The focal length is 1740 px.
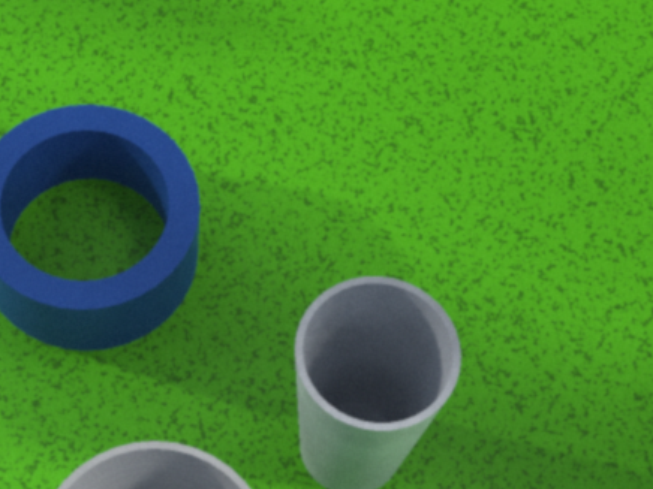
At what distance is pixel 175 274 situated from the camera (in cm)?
77.4

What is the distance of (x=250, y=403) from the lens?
794 mm

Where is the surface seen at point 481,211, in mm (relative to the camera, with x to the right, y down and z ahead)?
(74, -16, 846)

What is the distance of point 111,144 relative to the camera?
31.59 inches

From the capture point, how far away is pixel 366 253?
0.831 meters

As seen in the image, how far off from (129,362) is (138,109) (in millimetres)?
134

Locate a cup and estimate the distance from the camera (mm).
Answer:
(370, 377), 771 mm

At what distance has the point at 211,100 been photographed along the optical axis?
86.0 centimetres

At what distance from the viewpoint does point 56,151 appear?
804 millimetres

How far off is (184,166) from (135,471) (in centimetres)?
16.0

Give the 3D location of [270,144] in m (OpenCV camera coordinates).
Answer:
(-0.027, -0.049, 0.852)

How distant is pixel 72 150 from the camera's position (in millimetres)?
808

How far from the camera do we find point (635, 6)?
2.965ft
